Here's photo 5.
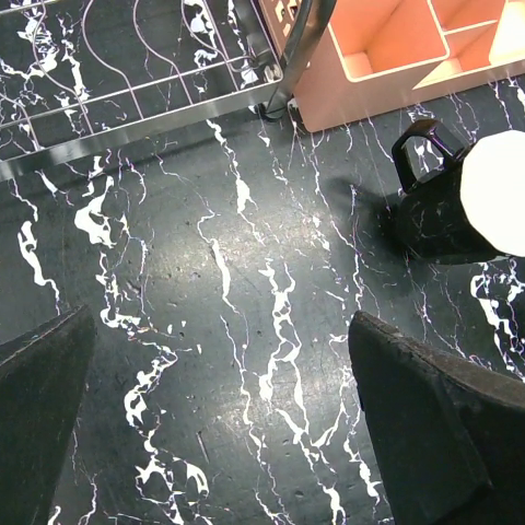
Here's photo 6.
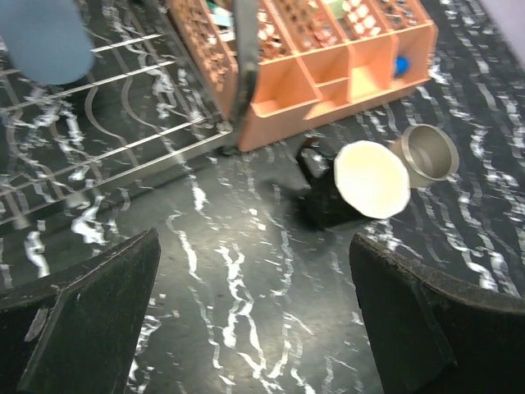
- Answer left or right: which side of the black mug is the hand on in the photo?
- left
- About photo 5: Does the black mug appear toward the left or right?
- right
